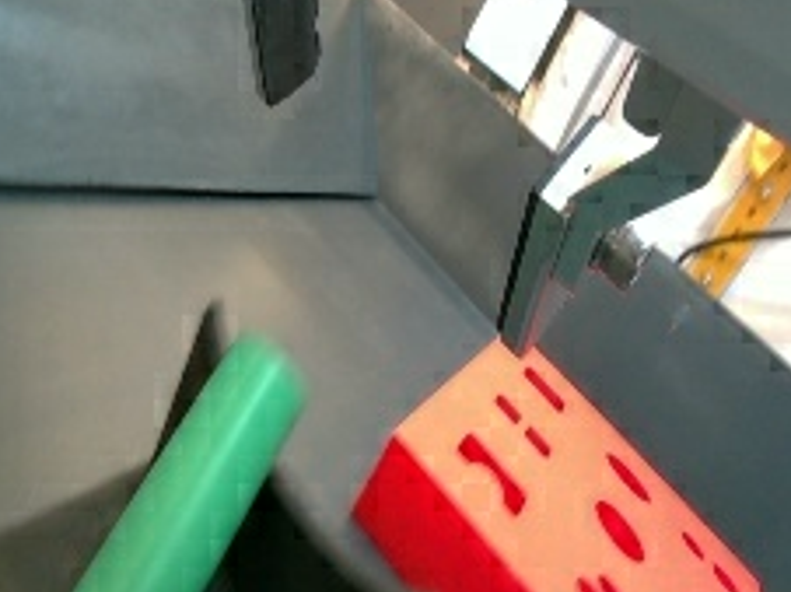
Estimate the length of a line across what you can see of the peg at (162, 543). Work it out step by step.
True span: about 3.2 cm
Endpoints: (119, 519), (213, 572)
Span in the image = sqrt((213 - 119)^2 + (572 - 519)^2) = 108 px
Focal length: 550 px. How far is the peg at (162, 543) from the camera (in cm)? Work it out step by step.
Depth = focal length * true span / span in the image = 550 * 3.2 / 108 = 16.3 cm
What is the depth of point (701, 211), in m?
0.574
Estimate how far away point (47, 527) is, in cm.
20.1
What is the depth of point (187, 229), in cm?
39.4
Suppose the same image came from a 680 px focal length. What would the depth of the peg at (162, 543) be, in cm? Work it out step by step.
Depth = focal length * true span / span in the image = 680 * 3.2 / 108 = 20.1 cm
